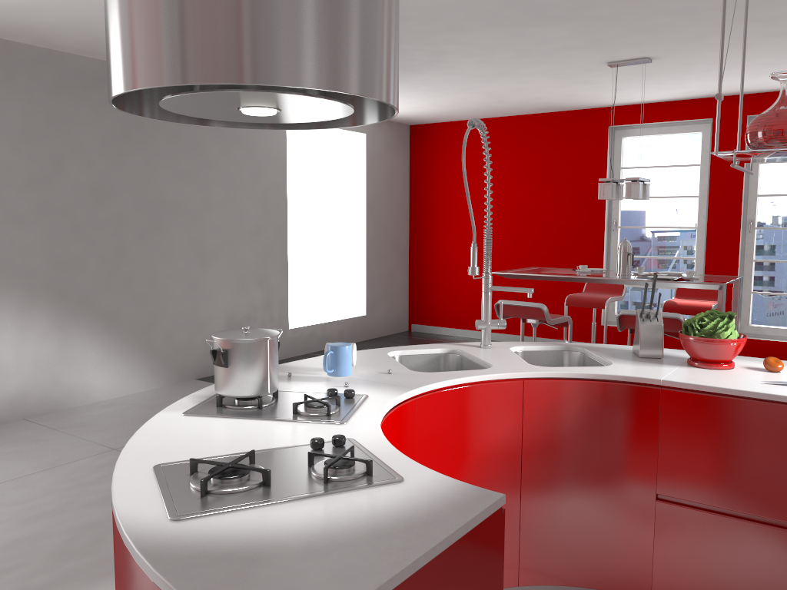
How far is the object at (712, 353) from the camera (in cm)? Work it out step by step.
Endpoints: (679, 337), (746, 340)
True span ≈ 24.7 cm
Span in the image = √((746 − 679)² + (340 − 337)²) = 67 px
Focal length ≈ 680 px
Depth = focal length × true span ÷ span in the image = 680 × 24.7 ÷ 67 = 250.7 cm
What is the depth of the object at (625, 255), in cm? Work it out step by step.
Endpoints: (626, 238), (624, 278)
True span ≈ 30.3 cm
Span in the image = √((626 − 624)² + (278 − 238)²) = 40 px
Depth = focal length × true span ÷ span in the image = 680 × 30.3 ÷ 40 = 515.1 cm
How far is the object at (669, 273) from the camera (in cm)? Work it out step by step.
Endpoints: (656, 273), (685, 274)
True span ≈ 22.6 cm
Span in the image = √((685 − 656)² + (274 − 273)²) = 29 px
Depth = focal length × true span ÷ span in the image = 680 × 22.6 ÷ 29 = 529.9 cm
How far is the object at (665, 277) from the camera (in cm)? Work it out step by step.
Endpoints: (646, 276), (681, 277)
True span ≈ 25.0 cm
Span in the image = √((681 − 646)² + (277 − 276)²) = 35 px
Depth = focal length × true span ÷ span in the image = 680 × 25.0 ÷ 35 = 485.7 cm
